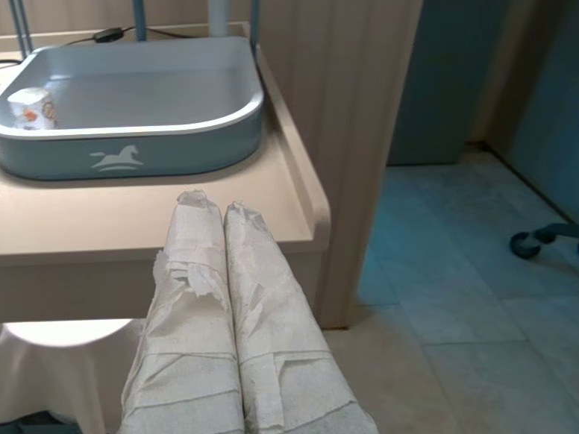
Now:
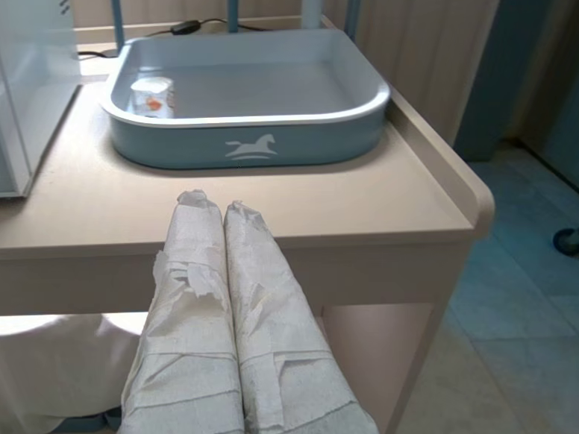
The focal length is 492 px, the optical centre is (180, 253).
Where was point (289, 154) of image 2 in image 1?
[158, 164]
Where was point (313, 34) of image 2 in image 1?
[219, 42]
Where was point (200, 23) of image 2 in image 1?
[123, 31]
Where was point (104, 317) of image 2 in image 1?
[5, 326]
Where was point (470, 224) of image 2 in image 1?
[310, 236]
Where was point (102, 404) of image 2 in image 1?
[11, 412]
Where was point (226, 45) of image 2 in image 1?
[134, 54]
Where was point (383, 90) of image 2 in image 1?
[256, 99]
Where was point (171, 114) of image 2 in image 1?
[50, 125]
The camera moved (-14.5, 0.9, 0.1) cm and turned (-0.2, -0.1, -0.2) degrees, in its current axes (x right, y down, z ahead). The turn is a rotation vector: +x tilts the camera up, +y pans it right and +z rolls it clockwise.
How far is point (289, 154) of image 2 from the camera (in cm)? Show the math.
In image 1: (158, 164)
Lens distortion: small
With the camera's turn undone = (158, 164) rotated by (0.2, 0.1, 0.2) degrees = (159, 162)
Disparity in x = 159 − 289 = -130 px
Pixels from centre = 159 − 180 = -21 px
Depth = (focal length × move right − pixels from centre × move ahead) / disparity = (492 × (-14.5) − (-21) × 0.1) / (-130) = (-7134 − (-2.1)) / (-130) = -7131.9 / (-130) = 54.9 cm
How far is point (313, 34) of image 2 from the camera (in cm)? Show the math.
In image 1: (219, 42)
Lens distortion: small
With the camera's turn undone = (219, 42) rotated by (0.2, 0.1, 0.2) degrees = (221, 40)
Disparity in x = 221 − 313 = -92 px
Pixels from centre = 221 − 180 = 41 px
Depth = (focal length × move right − pixels from centre × move ahead) / disparity = (492 × (-14.5) − 41 × 0.1) / (-92) = (-7134 − 4.1) / (-92) = -7138.1 / (-92) = 77.6 cm
